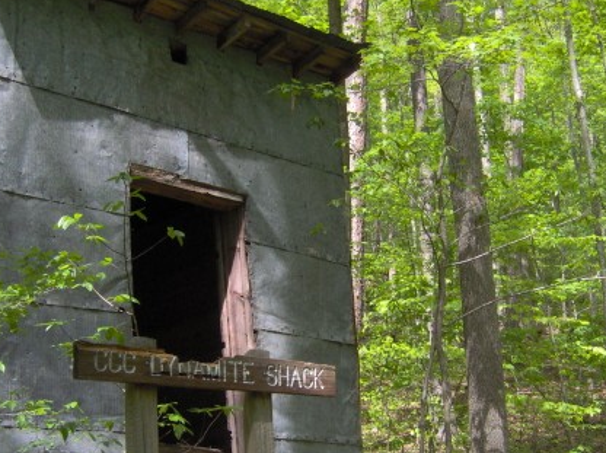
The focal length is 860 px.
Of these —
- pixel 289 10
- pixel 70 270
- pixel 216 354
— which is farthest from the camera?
pixel 289 10

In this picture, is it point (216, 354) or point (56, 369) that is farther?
point (216, 354)

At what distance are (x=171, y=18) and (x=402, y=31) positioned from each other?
2221 mm

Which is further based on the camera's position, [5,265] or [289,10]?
[289,10]

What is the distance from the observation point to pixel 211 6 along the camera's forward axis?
7.74 meters

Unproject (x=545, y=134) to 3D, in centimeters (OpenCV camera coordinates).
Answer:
(455, -171, 1653)

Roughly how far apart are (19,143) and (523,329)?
27.9 ft

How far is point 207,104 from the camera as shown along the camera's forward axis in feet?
26.3

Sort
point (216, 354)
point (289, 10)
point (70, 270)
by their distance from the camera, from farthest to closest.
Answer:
point (289, 10) > point (216, 354) > point (70, 270)

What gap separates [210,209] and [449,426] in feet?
10.4

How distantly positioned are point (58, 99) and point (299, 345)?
312cm

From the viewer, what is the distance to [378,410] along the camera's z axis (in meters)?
11.0

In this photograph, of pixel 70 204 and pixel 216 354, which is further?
pixel 216 354

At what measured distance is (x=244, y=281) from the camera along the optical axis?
780 cm

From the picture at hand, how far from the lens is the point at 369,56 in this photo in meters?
8.56

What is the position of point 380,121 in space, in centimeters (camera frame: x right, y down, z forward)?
(183, -247, 2059)

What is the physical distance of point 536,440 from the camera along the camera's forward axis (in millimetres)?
15363

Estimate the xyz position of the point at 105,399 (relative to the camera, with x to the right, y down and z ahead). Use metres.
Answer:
(-1.52, 1.34, 6.52)

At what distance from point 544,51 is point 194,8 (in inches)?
159

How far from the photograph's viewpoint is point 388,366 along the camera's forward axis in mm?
10502

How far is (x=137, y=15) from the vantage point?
7.64 metres

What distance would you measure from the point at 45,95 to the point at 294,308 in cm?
299

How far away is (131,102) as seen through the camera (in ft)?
24.4
